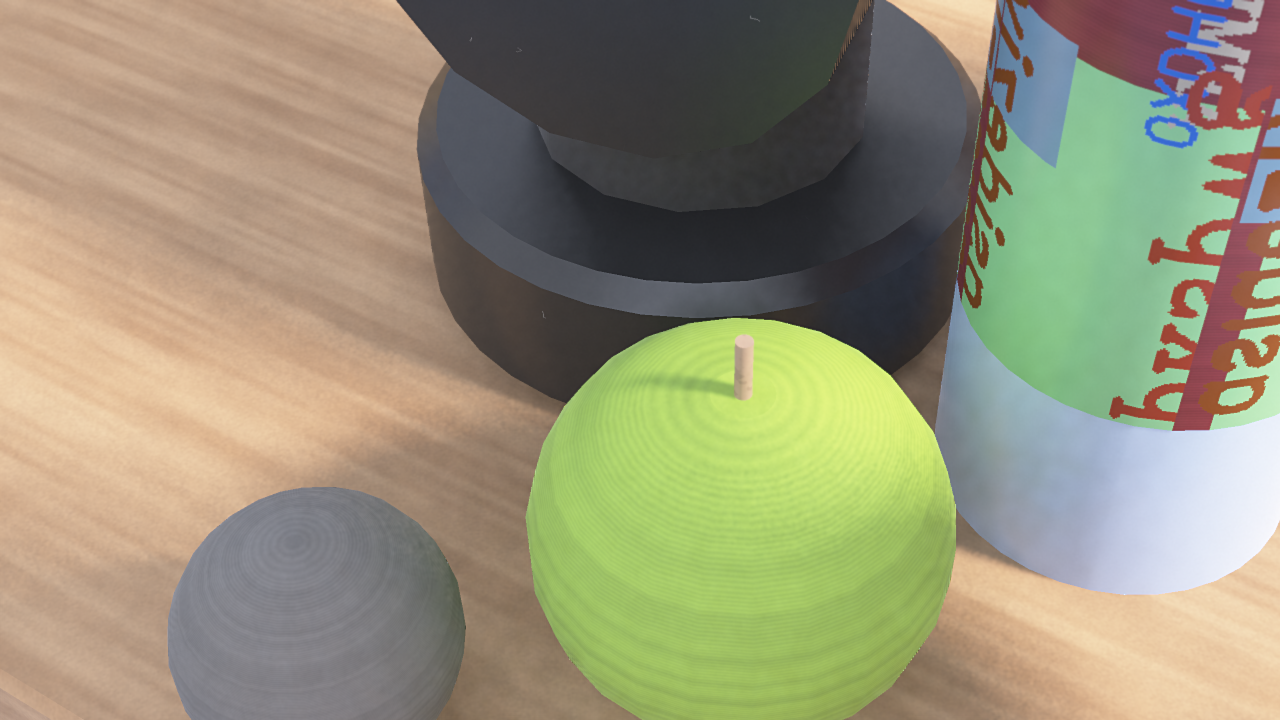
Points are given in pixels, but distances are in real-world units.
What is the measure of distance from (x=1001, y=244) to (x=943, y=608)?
0.211 feet

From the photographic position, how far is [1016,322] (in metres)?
0.254

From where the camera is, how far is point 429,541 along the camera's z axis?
25.2 centimetres

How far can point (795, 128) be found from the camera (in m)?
0.289

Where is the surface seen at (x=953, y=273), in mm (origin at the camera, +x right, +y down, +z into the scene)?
(56, -16, 311)

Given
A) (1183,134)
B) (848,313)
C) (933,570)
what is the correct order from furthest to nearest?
1. (848,313)
2. (933,570)
3. (1183,134)

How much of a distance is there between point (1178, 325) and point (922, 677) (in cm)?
7.0

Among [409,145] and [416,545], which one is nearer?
[416,545]

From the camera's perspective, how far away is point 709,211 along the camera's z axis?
0.970ft

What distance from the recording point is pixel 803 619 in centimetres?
22.6

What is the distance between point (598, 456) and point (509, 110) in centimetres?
10.2

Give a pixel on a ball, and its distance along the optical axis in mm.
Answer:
(316, 614), 233 mm

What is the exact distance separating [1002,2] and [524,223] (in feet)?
0.312

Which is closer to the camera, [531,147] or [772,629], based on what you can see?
[772,629]

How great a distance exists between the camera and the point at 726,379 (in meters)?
0.237

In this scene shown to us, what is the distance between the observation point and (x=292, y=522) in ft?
0.790

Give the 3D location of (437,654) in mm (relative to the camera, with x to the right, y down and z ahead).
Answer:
(-28, 41, 243)

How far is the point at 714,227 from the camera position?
293mm
